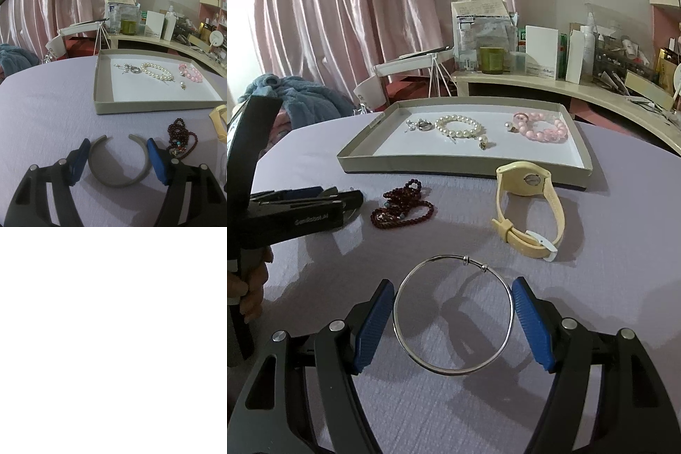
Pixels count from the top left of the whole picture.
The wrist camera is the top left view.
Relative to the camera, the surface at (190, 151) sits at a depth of 4.4 in.
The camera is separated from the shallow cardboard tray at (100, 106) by 5.3 in.
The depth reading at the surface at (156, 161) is 3.1 in.
